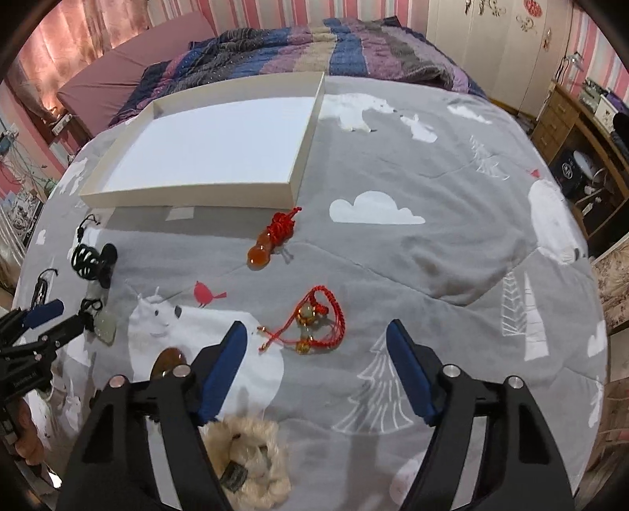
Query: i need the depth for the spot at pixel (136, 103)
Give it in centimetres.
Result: roughly 97.1 cm
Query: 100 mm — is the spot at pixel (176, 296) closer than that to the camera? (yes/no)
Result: no
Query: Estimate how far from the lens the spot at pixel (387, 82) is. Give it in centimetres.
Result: roughly 31.8 cm
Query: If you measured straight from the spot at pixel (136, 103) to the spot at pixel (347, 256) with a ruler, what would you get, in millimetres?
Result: roughly 1700 mm
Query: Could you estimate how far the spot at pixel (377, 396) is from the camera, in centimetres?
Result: roughly 13.9 cm
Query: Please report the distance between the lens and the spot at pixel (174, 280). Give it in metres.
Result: roughly 0.184 m
